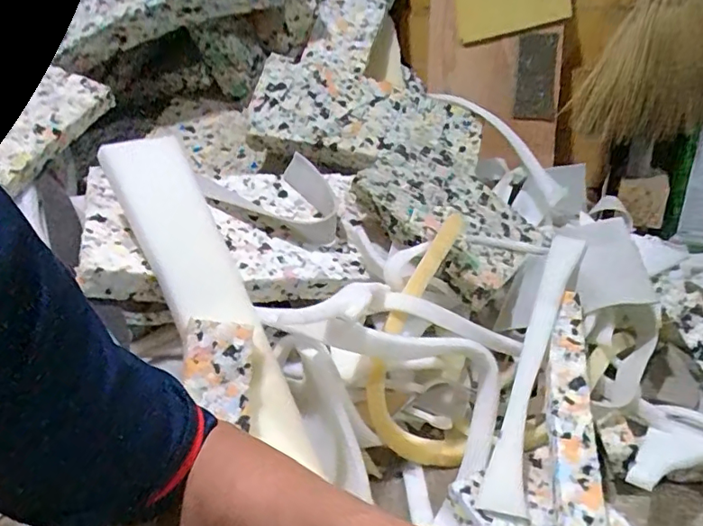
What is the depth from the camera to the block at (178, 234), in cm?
63.8
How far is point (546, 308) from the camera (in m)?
0.650
